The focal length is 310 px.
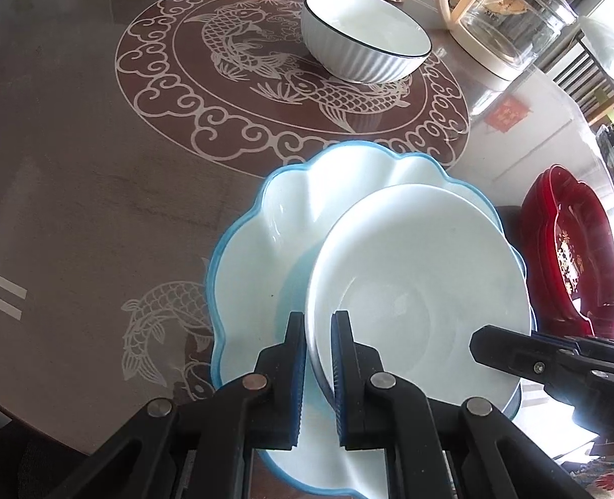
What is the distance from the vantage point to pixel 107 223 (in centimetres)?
15.5

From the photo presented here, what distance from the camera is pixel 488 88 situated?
0.322m

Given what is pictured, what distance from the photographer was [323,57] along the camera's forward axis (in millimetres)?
203

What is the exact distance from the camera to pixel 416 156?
0.520ft

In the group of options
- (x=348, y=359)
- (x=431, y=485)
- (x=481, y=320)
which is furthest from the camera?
(x=481, y=320)

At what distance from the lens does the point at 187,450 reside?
0.205ft

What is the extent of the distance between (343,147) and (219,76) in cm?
13.8

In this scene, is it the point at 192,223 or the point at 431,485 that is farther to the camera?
the point at 192,223

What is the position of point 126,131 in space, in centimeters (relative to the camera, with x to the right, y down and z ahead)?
(-12.5, -8.0, 17.6)

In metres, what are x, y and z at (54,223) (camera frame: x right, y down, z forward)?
(-0.157, -0.015, 0.144)

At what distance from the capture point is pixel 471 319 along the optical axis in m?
0.143

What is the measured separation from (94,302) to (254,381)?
0.396 feet

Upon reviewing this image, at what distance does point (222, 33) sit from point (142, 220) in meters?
0.195

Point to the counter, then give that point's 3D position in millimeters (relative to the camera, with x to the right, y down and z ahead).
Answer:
(62, 147), at (-174, -70, 159)

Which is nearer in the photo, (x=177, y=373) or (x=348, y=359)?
(x=348, y=359)

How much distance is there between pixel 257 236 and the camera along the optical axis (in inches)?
4.91

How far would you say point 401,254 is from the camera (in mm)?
147

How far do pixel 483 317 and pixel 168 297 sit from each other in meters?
0.166
